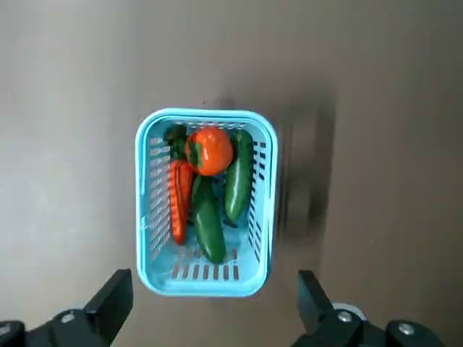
Is the tomato located at (210, 150) less than 0.6 metres from the gripper's fingertips? Return a boolean.
True
Gripper needs to go left or right to reach the shopping basket located at (149, 216)? Tell me briefly.
Relative to the gripper, the shopping basket located at (149, 216) is on the left.
Tell me whether the jaws would still fall short of the shopping basket located at (149, 216) once pushed 0.41 metres along their axis. Return a boolean.
False
